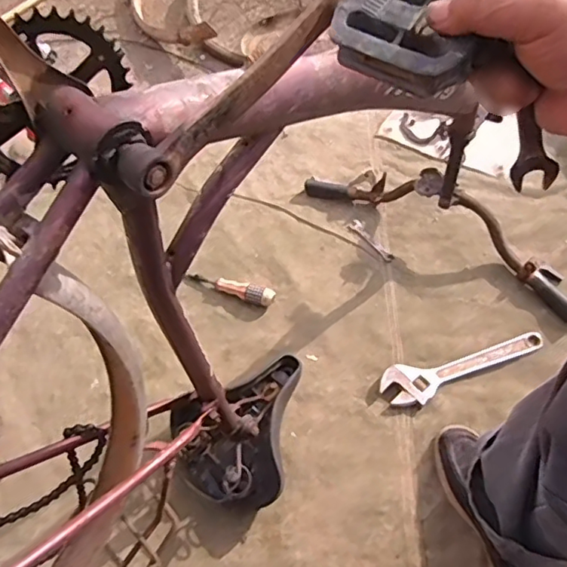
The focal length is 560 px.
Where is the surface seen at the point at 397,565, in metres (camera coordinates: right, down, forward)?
(0.158, 0.391, 0.772)

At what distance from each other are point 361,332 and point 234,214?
1.205 feet

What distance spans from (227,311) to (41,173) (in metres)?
0.646

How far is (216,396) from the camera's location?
2.246 ft

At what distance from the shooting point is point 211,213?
1.621 feet

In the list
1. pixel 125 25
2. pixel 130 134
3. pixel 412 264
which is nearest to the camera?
pixel 130 134

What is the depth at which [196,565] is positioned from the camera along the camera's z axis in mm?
789

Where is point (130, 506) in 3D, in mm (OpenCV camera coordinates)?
(-231, 338, 843)

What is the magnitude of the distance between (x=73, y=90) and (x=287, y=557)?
678 mm

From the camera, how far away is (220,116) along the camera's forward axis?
34.3cm

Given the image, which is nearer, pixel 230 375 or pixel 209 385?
pixel 209 385

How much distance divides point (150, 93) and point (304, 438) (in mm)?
642

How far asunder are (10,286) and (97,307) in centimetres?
9.6

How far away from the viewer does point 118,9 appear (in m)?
1.578

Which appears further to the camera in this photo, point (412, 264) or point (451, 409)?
point (412, 264)

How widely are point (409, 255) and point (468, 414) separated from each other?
335mm

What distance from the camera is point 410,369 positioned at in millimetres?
922

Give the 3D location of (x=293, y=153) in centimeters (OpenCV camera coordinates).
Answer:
(2.3, -28.9, 123.4)

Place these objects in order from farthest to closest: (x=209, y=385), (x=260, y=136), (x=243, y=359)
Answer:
(x=243, y=359)
(x=209, y=385)
(x=260, y=136)

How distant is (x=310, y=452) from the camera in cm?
87.1

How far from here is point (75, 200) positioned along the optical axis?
0.359 m

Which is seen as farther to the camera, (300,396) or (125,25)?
(125,25)

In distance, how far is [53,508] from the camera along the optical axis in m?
0.863
